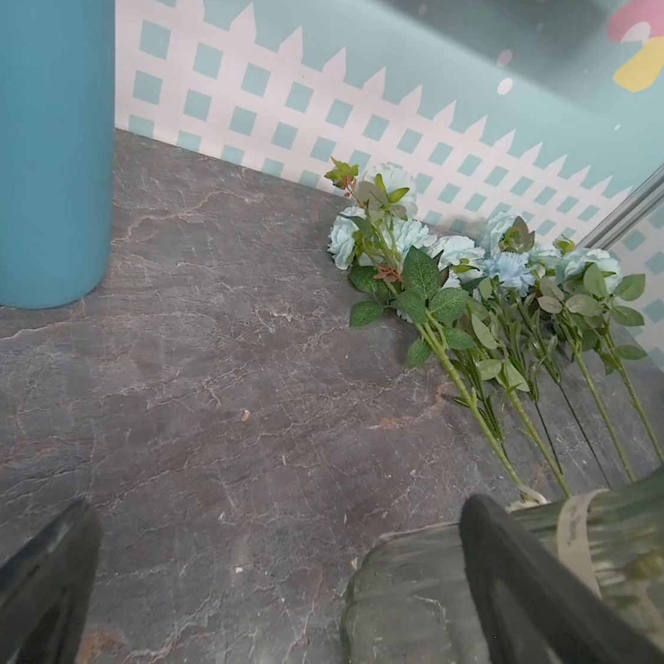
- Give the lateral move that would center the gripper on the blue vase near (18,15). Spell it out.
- Left eleven centimetres
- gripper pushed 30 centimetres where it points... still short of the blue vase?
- No
